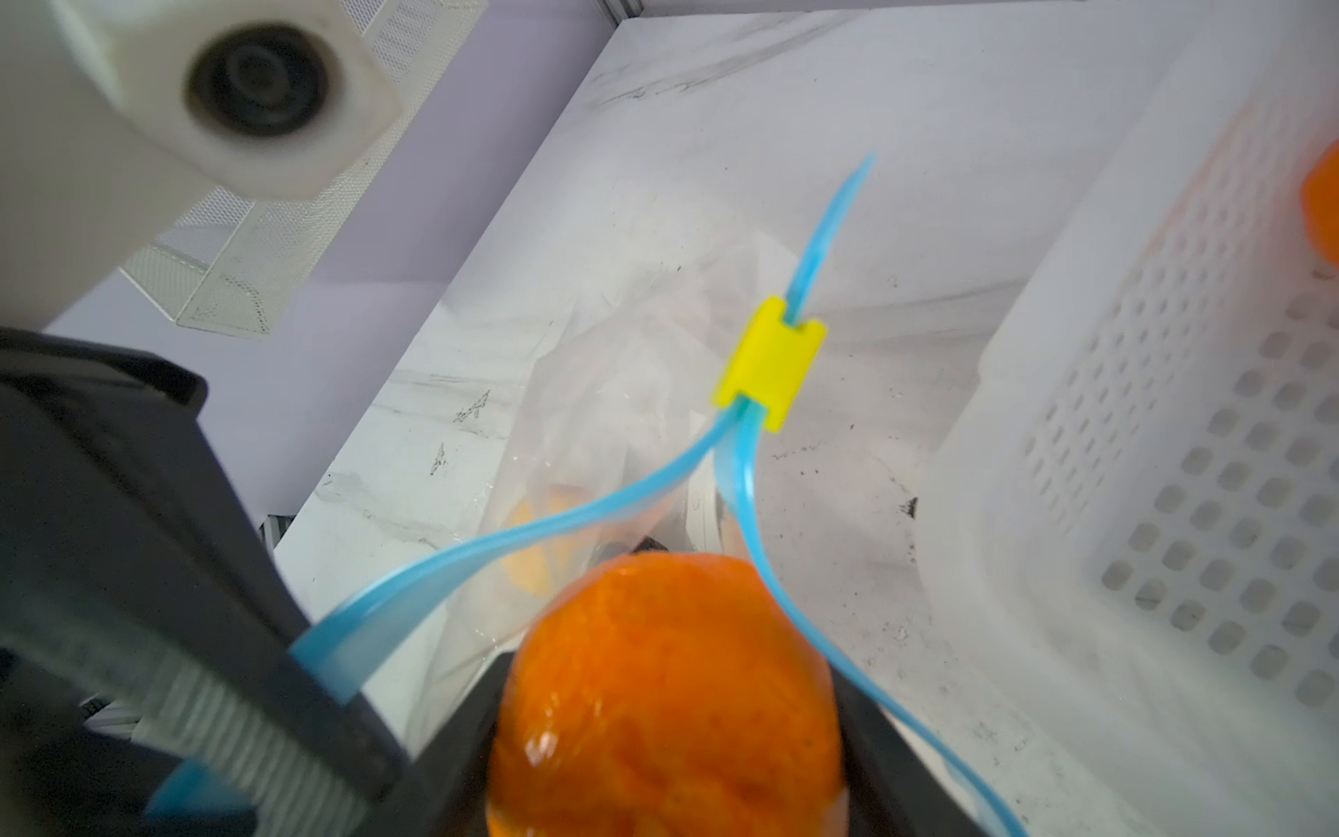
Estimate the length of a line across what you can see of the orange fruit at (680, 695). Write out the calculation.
Physical size ~ 5.2 cm
Edges: (503, 695), (833, 695)
Apparent size = 833 - 503 = 330 px
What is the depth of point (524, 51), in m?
0.513
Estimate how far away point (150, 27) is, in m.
0.058
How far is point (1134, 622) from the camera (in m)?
0.166
